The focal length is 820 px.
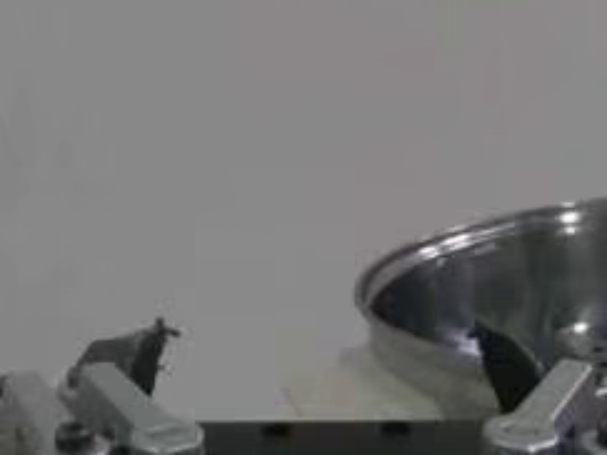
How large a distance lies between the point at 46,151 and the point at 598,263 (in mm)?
408

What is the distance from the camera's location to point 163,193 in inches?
25.80

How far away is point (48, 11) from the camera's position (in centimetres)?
60.8

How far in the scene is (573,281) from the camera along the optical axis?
0.470 m

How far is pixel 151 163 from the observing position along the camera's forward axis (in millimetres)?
648

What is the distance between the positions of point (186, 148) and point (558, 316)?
318mm

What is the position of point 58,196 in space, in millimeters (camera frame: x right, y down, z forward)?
(-193, -25, 641)

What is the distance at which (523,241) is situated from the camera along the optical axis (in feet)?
1.538

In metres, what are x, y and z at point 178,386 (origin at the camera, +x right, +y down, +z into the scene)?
(-0.105, 0.130, 0.696)

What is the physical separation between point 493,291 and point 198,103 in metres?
0.293

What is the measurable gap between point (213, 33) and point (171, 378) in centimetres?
28.5

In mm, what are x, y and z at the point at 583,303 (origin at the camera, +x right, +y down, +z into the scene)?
(156, 42, 470)

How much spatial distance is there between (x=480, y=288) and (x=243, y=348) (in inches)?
11.30

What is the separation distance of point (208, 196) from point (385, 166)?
0.485 feet

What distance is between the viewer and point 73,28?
0.614 m

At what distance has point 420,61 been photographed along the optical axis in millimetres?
666

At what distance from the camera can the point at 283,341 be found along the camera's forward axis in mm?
701

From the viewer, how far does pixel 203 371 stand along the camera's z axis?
27.36 inches
